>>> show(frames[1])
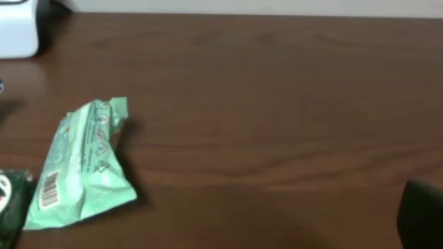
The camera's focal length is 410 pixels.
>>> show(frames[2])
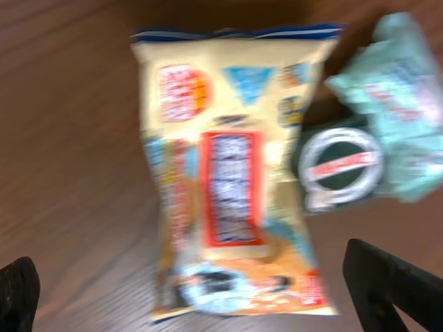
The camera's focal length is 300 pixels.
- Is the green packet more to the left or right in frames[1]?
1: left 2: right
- 1: left
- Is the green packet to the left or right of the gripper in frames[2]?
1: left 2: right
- 2: right
